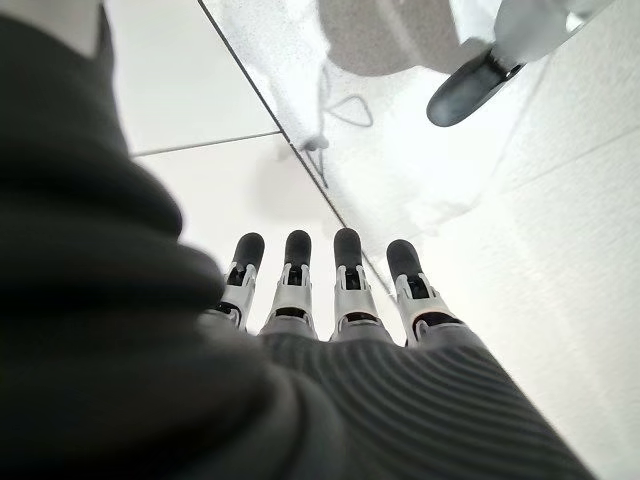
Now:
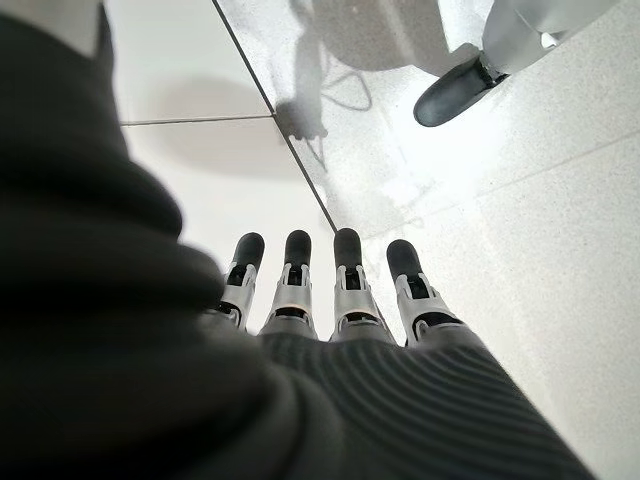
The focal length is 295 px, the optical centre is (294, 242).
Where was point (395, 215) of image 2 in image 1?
[416, 220]
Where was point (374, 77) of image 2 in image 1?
[381, 83]
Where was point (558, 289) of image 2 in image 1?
[600, 284]
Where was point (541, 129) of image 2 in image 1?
[563, 117]
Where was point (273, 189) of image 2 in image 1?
[288, 206]
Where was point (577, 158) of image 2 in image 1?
[605, 144]
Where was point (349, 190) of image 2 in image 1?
[365, 199]
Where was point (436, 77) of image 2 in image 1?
[446, 76]
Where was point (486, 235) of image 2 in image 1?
[516, 233]
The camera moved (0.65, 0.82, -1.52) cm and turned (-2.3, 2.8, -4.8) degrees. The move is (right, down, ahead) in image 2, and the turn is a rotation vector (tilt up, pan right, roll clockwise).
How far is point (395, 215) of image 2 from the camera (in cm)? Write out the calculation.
Same point in image 1: (416, 220)
Lens distortion: small
With the camera's turn undone = (416, 220) rotated by (2.3, -2.8, 4.8) degrees = (402, 218)
Parallax in x = 402 - 395 = 7 px, too small to triangulate
Depth by eye ≈ 59.2 cm
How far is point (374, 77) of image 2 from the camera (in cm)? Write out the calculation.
Same point in image 1: (381, 83)
Lens distortion: small
With the camera's turn undone = (381, 83) rotated by (2.3, -2.8, 4.8) degrees = (381, 77)
Parallax in x = 381 - 374 = 7 px, too small to triangulate
Depth by eye ≈ 52.3 cm
